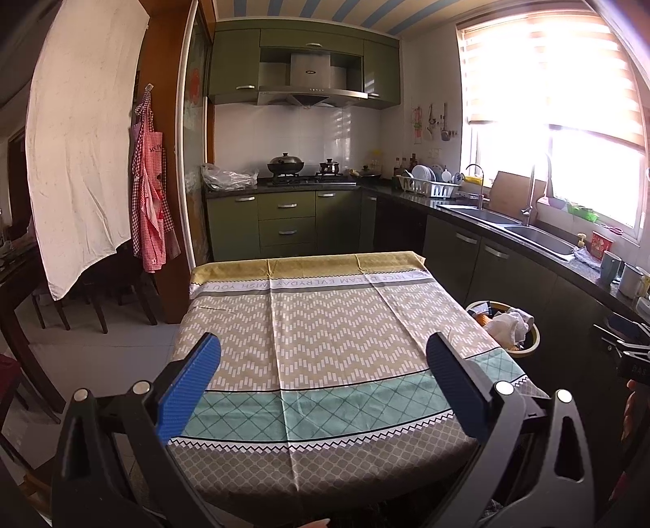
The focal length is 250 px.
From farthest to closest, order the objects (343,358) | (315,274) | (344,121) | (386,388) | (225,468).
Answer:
(344,121)
(315,274)
(343,358)
(386,388)
(225,468)

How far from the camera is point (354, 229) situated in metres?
2.188

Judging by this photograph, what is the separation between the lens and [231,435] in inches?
9.55

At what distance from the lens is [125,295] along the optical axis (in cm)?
172.9

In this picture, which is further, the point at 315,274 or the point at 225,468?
the point at 315,274

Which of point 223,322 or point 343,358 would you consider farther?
point 223,322

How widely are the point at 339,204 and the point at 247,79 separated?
4.456 feet

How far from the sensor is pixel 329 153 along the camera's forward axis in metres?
2.343

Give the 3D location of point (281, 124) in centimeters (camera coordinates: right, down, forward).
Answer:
(-39.5, -136.4, 211.1)

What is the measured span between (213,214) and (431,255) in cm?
158.0

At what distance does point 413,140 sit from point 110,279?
8.885 feet

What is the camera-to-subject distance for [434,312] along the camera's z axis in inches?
19.48

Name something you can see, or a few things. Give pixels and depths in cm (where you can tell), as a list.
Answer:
- patterned cloth [326, 340]: 42.2 cm
- hanging white sheet [82, 142]

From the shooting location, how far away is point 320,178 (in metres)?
2.130

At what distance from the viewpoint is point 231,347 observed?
1.295 ft

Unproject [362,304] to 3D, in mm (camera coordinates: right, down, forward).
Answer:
(86, 81, 529)

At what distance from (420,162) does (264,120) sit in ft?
4.918

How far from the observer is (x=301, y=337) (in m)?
0.430
